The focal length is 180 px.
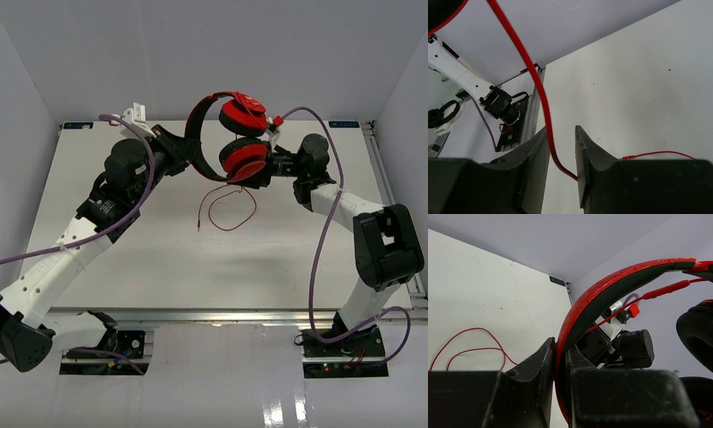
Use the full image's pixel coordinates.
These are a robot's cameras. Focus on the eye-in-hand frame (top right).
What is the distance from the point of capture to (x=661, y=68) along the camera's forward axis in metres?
0.460

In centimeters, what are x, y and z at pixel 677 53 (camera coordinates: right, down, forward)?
(28.7, -15.2, 46.4)

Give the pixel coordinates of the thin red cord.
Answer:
[519,49]

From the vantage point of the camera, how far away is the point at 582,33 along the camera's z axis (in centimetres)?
72.3

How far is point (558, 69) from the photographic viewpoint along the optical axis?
0.714 meters

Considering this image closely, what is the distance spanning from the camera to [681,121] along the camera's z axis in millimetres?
350

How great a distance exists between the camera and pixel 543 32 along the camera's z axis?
71.9 cm

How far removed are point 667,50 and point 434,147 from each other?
3.309 ft

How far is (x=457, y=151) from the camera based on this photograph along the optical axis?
2.332 feet

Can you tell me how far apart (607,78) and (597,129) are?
7.10 inches

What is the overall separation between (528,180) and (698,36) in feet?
1.905

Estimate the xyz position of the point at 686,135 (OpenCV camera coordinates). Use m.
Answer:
(0.221, 0.050, 0.329)

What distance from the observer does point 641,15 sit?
670 millimetres

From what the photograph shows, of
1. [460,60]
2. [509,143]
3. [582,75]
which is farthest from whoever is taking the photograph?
[460,60]

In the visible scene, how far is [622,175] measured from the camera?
3.6 cm

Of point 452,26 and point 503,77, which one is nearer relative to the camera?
point 452,26

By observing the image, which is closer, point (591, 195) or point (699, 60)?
point (591, 195)

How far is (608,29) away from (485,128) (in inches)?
25.39
